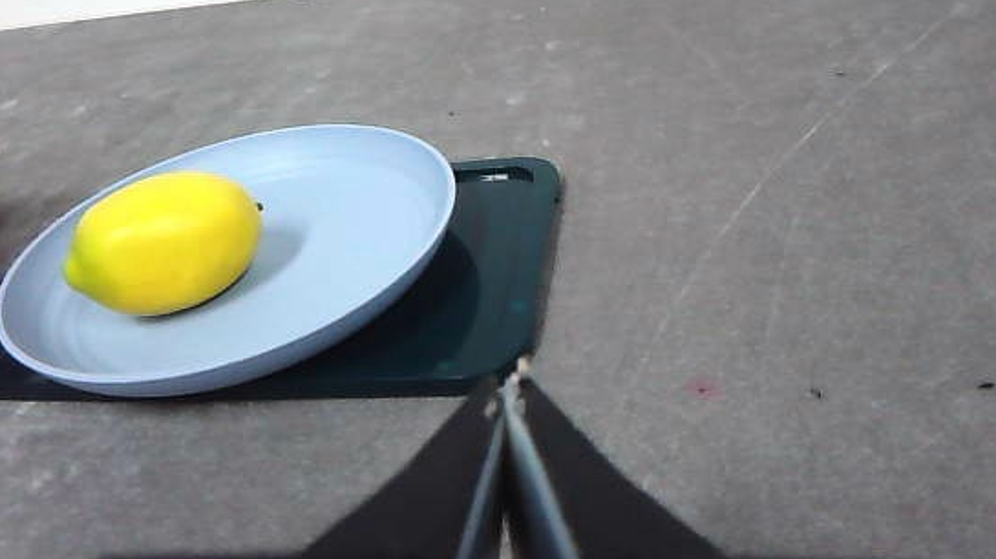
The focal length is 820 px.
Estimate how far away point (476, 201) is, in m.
0.411
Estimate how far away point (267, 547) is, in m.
0.266
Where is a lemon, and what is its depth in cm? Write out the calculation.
Location: (169, 240)
Endpoints: (140, 180), (183, 308)
Size in pixels = √((183 − 140)² + (308 − 180)²) = 135 px
True size ≈ 5.8 cm
Distance = focal length × true size ÷ size in pixels = 820 × 5.8 ÷ 135 = 35.2 cm
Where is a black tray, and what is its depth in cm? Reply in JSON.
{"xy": [461, 327], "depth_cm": 33.0}
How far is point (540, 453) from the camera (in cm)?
10.1
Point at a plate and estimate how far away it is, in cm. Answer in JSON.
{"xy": [355, 196], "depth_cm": 41.7}
